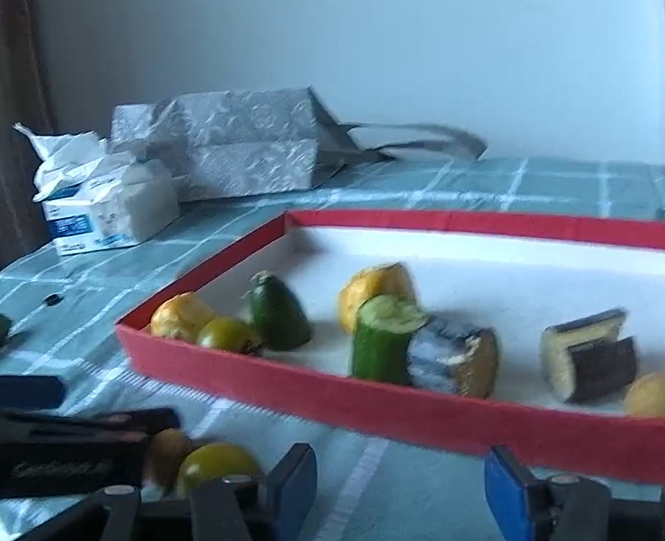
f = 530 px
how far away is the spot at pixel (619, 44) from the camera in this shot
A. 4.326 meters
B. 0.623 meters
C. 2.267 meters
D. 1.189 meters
B
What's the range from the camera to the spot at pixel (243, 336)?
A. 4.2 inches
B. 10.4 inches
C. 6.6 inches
B
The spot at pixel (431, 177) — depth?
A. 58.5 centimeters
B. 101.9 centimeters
A
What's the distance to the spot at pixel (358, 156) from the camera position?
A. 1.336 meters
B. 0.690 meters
B
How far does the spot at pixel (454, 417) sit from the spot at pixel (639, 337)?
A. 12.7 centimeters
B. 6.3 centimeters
A
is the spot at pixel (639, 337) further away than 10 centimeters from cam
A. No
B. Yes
B
